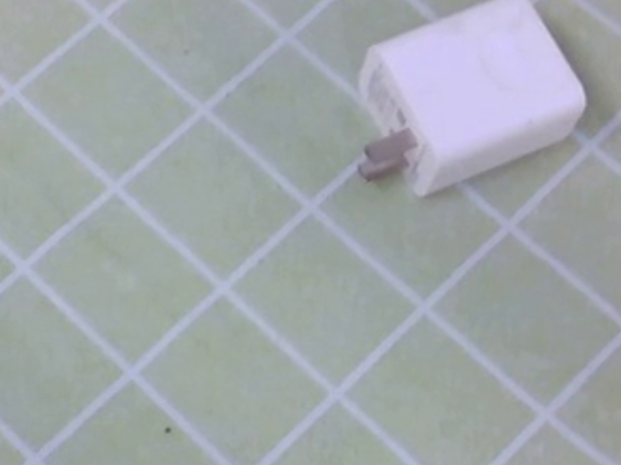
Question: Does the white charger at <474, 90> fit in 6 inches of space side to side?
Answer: yes

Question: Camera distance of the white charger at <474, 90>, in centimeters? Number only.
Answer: 38.5

